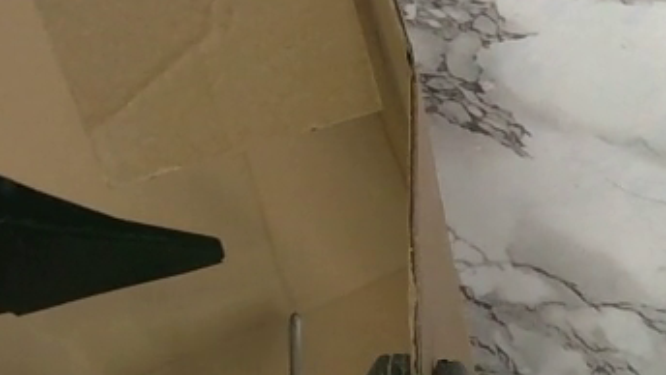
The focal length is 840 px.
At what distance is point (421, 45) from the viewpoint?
0.370m

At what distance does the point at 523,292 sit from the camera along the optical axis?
303 millimetres

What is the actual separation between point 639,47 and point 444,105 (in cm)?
8.3

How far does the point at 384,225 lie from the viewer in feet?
1.079

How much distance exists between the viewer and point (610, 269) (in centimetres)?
29.5

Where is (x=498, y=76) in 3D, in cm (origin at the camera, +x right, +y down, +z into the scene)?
(7.0, -4.6, 35.0)

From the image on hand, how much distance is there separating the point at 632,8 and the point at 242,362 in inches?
8.39

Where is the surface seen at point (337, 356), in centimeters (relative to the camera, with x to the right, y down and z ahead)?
(0.3, 6.3, 31.0)

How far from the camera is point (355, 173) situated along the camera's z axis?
34.3cm

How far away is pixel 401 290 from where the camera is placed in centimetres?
31.5

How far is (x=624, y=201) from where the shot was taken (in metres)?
0.306

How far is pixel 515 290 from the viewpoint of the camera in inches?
11.96

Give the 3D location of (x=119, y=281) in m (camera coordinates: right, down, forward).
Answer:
(-0.070, 0.032, 0.294)

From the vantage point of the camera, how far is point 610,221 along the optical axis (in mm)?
304
